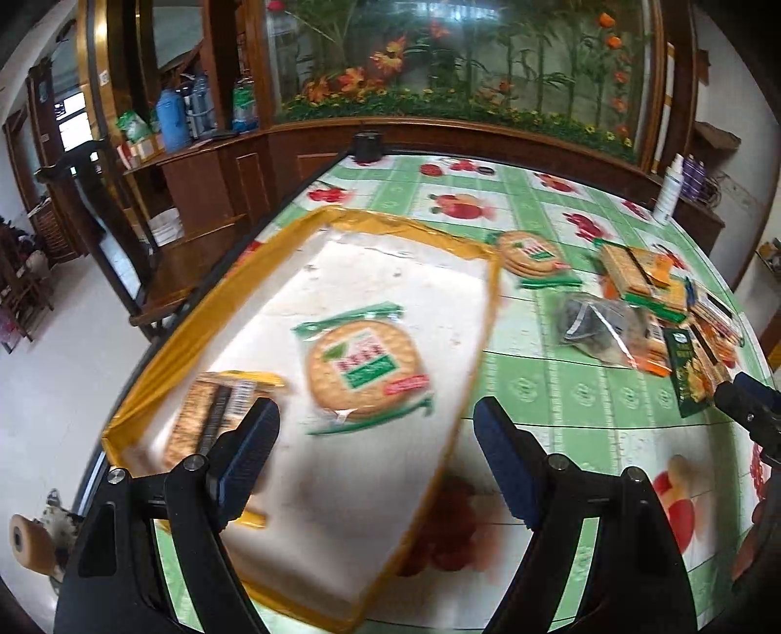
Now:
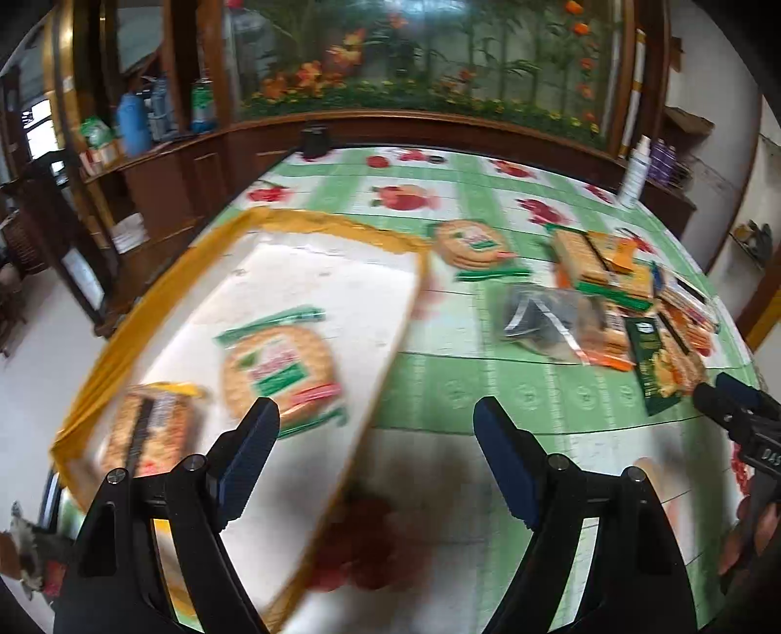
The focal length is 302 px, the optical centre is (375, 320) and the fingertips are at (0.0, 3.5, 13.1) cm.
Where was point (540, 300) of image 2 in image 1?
[596, 308]
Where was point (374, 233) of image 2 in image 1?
[447, 238]
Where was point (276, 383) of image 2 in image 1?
[365, 374]
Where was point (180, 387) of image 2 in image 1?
[257, 376]
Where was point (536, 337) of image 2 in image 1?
[591, 342]
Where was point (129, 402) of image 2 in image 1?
[198, 389]
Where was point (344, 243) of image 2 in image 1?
[414, 246]
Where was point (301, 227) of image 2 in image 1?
[374, 228]
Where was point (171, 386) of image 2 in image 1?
[247, 375]
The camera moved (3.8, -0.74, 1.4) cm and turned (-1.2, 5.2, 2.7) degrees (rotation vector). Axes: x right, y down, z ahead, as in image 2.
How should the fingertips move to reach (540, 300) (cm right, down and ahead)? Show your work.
Match in image 1: (596, 308)
Lens distortion: too large to triangulate
Depth ≈ 18.7 cm
Right of the camera ≈ 11.5 cm
Down from the camera ≈ -1.3 cm
Offset = (right, down, depth) − fingertips = (11.5, -1.3, 18.7) − (0.0, 3.5, 13.1) = (11.5, -4.8, 5.6) cm
Between the fingers? no
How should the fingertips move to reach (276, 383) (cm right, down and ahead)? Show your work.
Match in image 1: (365, 374)
Lens distortion: too large to triangulate
Depth ≈ 16.9 cm
Right of the camera ≈ -5.9 cm
Down from the camera ≈ 3.7 cm
Offset = (right, down, depth) − fingertips = (-5.9, 3.7, 16.9) − (0.0, 3.5, 13.1) = (-5.9, 0.2, 3.8) cm
Between the fingers? no
